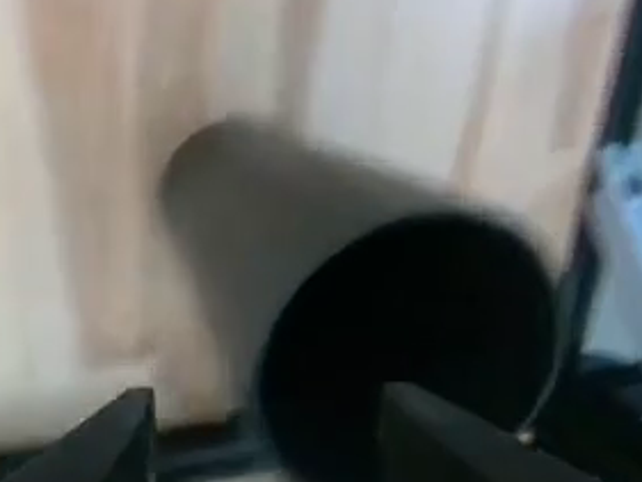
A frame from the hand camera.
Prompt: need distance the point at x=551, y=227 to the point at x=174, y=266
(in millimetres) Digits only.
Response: 169

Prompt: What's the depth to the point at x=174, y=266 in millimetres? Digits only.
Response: 272

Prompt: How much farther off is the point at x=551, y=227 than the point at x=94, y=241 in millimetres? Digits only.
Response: 87

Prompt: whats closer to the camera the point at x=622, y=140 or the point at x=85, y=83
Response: point at x=85, y=83

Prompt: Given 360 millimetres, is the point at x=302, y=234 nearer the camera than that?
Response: yes

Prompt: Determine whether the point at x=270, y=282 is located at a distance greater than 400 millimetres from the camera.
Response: no

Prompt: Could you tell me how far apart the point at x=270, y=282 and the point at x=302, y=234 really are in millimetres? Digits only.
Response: 13

